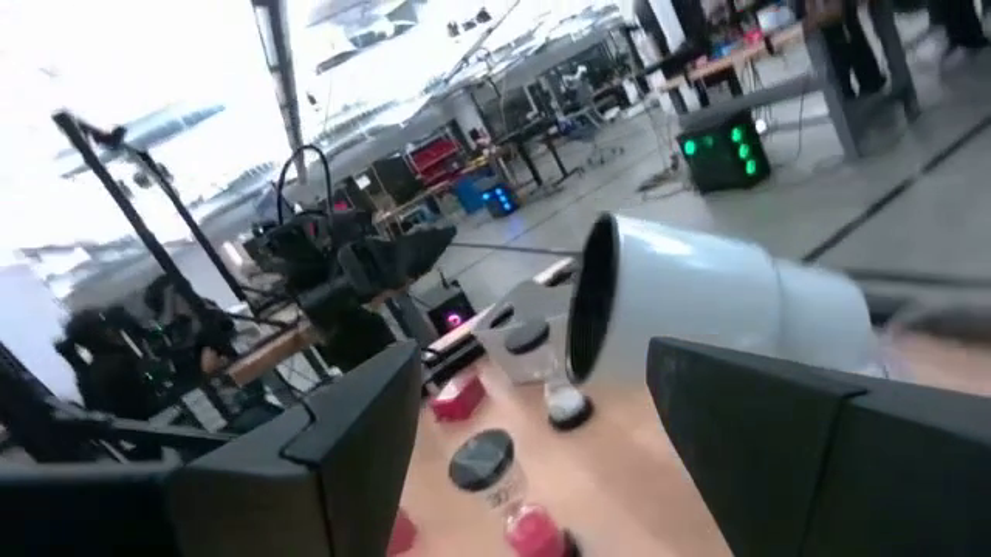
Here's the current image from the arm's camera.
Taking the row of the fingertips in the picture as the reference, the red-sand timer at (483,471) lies below it.
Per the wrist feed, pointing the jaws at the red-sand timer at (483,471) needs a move down.
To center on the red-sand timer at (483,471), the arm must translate left.
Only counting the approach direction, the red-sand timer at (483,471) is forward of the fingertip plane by 15.2 cm.
